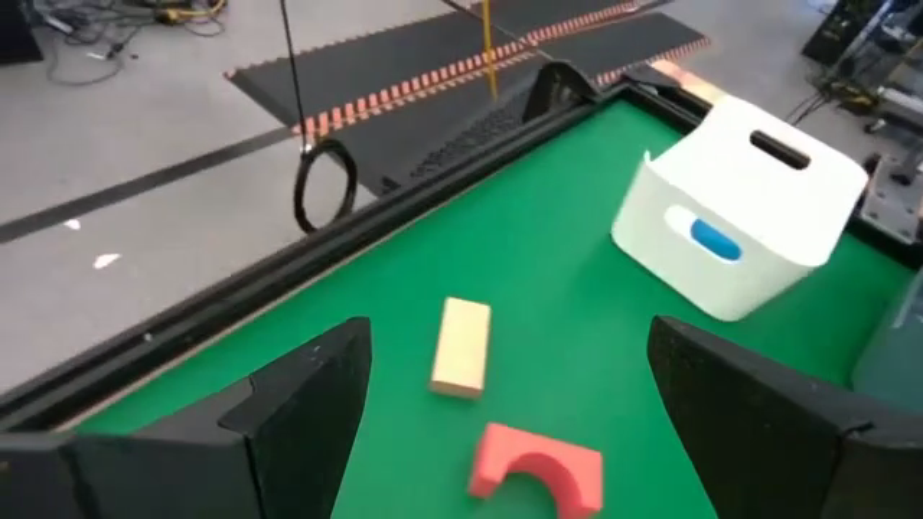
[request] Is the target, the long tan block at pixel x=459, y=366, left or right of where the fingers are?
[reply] Left.
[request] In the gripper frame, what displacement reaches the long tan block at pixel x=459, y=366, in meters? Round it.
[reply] Measured from the fingertips in the gripper's frame, the long tan block at pixel x=459, y=366 lies 0.01 m left, 0.09 m down and 0.14 m forward.
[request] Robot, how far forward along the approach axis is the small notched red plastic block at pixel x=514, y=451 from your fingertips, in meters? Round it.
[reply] The small notched red plastic block at pixel x=514, y=451 is 0.09 m ahead.
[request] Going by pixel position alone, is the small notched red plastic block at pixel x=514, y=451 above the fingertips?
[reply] No.
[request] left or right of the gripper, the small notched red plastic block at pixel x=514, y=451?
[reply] I'm going with right.
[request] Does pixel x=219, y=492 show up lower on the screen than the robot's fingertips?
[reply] Yes.
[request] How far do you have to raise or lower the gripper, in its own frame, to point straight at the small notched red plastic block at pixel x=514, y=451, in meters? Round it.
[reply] The up/down offset of the small notched red plastic block at pixel x=514, y=451 from the tool axis, in the end effector's frame, is 0.11 m down.
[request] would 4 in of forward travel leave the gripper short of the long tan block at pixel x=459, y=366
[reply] yes
